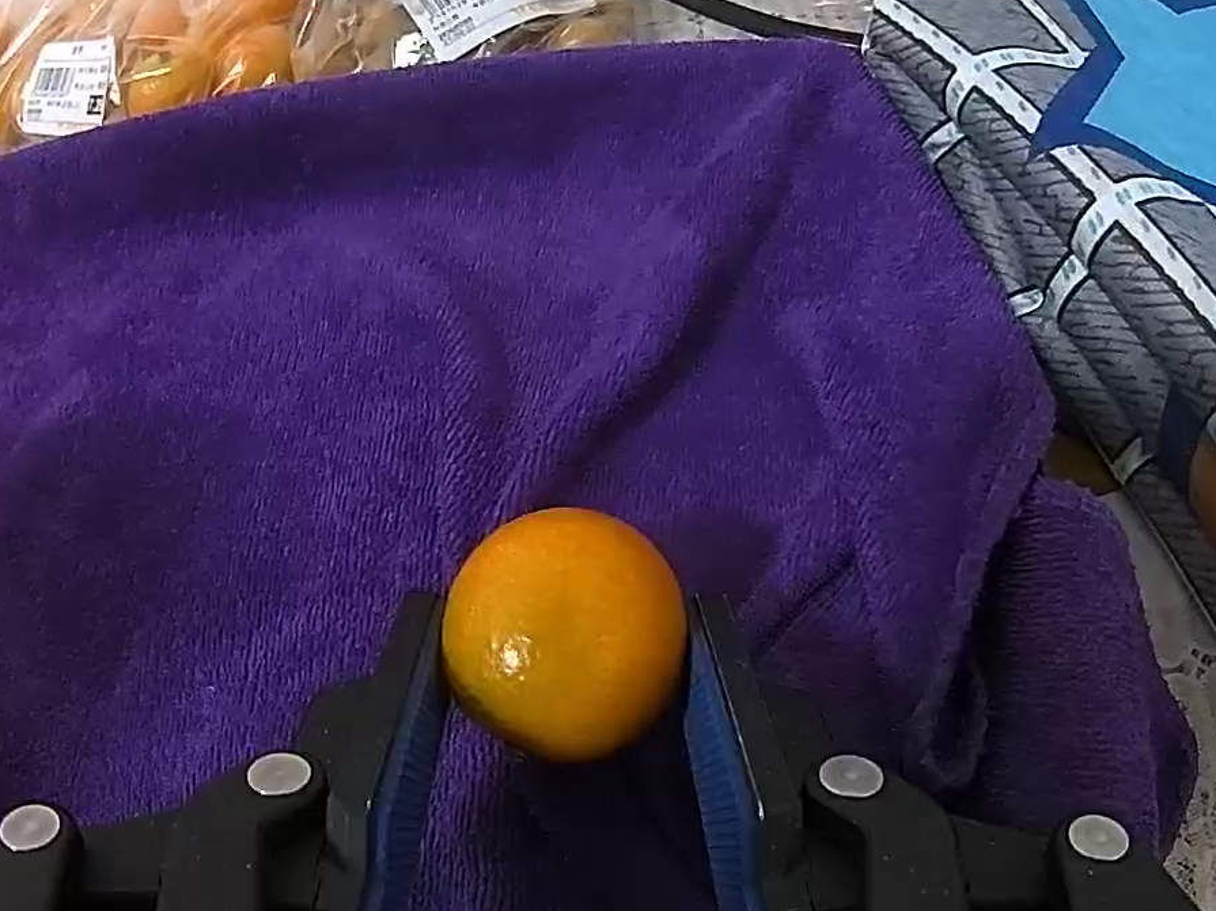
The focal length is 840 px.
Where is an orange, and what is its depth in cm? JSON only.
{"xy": [567, 611], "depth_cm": 10.0}
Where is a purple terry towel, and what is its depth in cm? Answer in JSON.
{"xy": [137, 416], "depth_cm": 17.6}
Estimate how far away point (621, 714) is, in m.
0.099
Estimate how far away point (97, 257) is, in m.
0.211
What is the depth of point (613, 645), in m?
0.099
